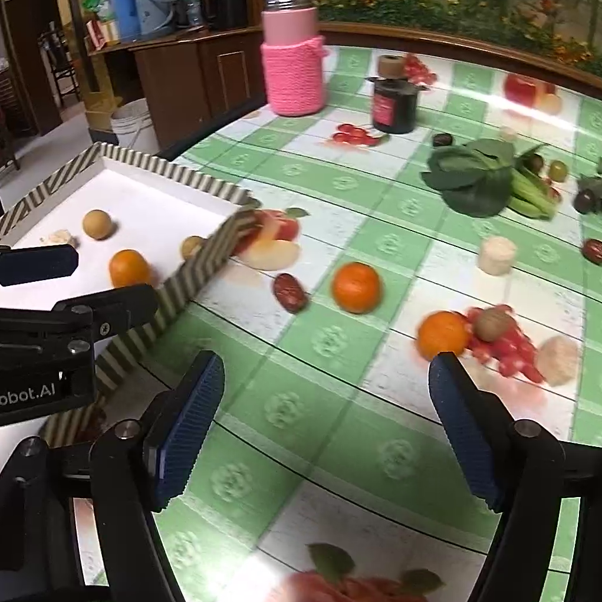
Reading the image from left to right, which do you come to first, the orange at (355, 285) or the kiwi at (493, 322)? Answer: the orange
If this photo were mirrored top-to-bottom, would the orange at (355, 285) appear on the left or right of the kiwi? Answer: left
